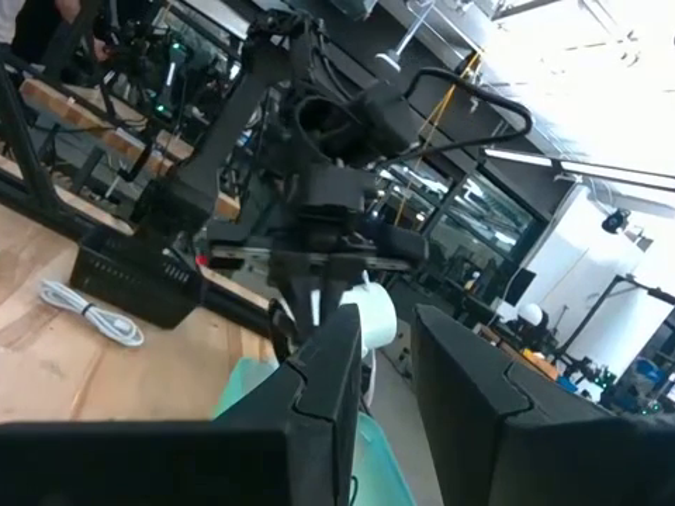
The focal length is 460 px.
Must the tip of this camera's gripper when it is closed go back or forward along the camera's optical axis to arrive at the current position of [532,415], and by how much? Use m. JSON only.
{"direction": "back", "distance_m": 0.050}

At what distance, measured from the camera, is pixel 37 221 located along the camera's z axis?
609 millimetres

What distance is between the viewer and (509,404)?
2.43 inches

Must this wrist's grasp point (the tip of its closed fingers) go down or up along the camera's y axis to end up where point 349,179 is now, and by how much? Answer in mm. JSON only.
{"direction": "up", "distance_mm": 78}

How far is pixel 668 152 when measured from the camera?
10.904 feet

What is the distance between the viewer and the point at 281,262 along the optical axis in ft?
1.274

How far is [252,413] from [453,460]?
41 millimetres

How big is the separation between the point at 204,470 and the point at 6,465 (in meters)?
0.015

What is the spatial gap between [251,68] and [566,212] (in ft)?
16.183

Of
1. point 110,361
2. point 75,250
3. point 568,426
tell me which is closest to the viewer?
point 568,426

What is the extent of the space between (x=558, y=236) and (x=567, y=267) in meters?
0.341

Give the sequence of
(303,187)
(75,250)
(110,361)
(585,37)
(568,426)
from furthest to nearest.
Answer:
(585,37) → (75,250) → (110,361) → (303,187) → (568,426)

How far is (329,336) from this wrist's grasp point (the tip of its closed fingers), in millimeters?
27

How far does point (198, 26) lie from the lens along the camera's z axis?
345.8cm

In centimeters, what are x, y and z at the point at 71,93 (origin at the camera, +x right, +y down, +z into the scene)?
(-92.4, -55.4, 158.7)

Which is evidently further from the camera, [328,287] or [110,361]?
[110,361]

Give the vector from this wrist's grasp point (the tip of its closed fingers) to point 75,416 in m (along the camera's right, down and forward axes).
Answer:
(-0.220, 0.112, 0.253)

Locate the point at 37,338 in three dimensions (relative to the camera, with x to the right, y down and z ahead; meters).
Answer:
(-0.270, 0.077, 0.415)

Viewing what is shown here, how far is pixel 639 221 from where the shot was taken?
15.086 feet

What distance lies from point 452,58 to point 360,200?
4.530m

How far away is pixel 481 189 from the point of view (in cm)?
482.3

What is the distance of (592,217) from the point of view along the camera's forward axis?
4.766 meters

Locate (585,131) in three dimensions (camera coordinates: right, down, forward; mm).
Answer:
(2191, -1073, 3916)

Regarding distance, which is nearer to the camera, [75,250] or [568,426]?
[568,426]

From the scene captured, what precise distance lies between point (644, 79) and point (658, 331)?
92.06 inches

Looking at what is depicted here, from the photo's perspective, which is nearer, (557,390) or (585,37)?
(557,390)

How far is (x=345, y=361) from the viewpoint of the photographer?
0.075 metres
